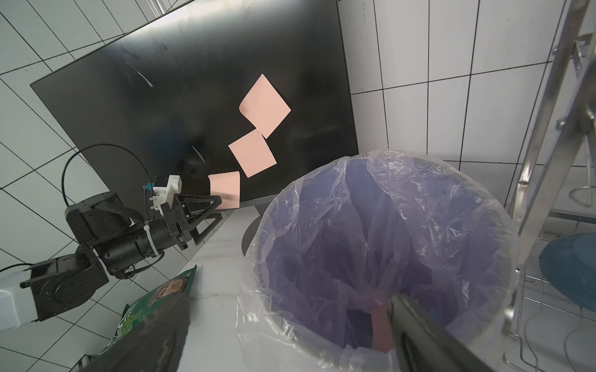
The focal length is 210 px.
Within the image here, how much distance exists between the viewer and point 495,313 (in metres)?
0.138

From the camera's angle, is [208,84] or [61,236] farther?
[61,236]

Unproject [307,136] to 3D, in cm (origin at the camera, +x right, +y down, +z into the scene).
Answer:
(3.4, -8.9, 40.5)

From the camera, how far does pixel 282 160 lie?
43.7 cm

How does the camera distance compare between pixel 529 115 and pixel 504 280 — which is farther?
pixel 529 115

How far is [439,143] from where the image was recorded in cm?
43.0

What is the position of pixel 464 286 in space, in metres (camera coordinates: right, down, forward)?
(0.191, 0.103, 0.228)

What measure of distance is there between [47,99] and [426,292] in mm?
820

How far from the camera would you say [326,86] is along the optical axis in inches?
14.02

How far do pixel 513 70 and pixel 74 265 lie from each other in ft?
2.274

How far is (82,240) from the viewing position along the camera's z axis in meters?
0.303

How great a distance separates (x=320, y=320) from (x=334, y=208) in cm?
16.3

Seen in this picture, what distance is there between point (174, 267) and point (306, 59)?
0.767 meters

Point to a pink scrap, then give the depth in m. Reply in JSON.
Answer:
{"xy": [381, 322], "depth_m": 0.325}

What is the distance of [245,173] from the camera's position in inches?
18.13

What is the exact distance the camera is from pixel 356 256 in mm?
394

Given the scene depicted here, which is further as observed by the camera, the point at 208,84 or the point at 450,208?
the point at 208,84

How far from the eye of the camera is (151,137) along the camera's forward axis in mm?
453
